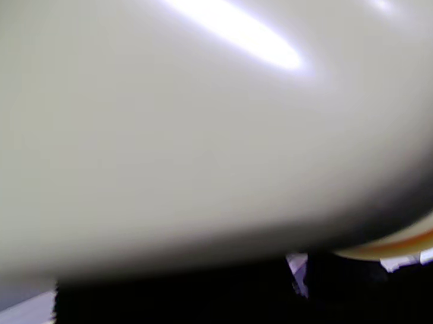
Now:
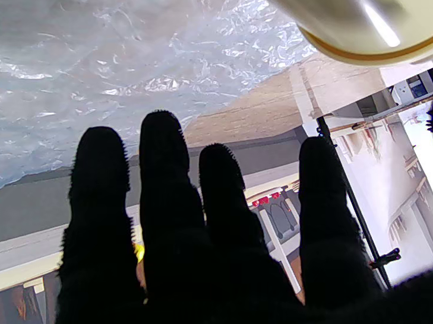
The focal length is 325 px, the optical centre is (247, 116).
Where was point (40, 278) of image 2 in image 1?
out of view
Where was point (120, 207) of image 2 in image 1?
on the gripper
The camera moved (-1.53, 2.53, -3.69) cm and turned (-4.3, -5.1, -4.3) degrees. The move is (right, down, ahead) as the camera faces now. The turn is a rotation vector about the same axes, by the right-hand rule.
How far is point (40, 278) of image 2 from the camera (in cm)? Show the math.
Match in image 1: out of view, so can't triangulate
Depth by eye ≈ 38.3 cm
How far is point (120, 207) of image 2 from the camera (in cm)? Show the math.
Match in image 1: it moves with the camera, so can't triangulate
Depth by eye ≈ 10.3 cm
